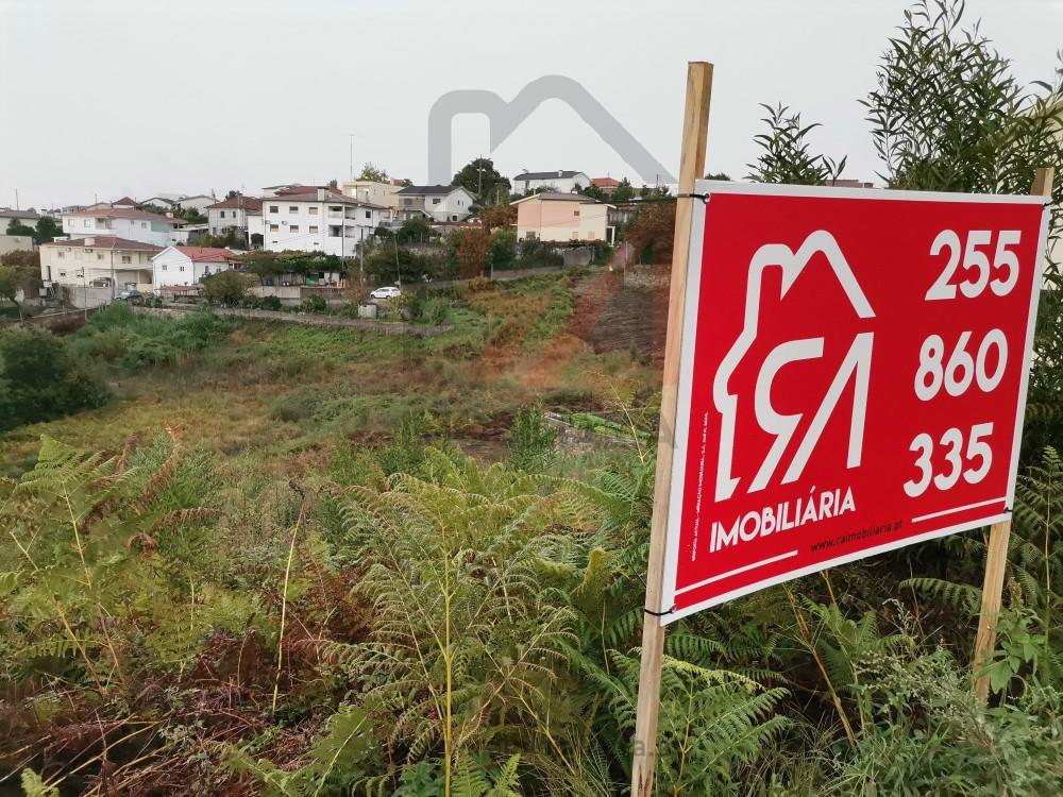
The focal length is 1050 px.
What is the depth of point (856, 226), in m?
2.608
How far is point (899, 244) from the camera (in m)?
2.724
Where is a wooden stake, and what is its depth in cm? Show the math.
Position in the image: (998, 540)
Endpoints: (977, 697), (1049, 166)
Apparent size = √((1049 - 977)² + (697 - 166)²) = 536 px
True size ≈ 160.6 cm
Distance from the camera = focal length × true size / apparent size = 1050 × 160.6 / 536 = 314.6 cm
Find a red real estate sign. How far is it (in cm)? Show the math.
Position in the image: (845, 379)
Endpoints: (667, 622), (969, 194)
Apparent size = √((969 - 667)² + (622 - 194)²) = 524 px
True size ≈ 133.5 cm
Distance from the camera = focal length × true size / apparent size = 1050 × 133.5 / 524 = 267.5 cm
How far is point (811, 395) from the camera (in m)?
2.619
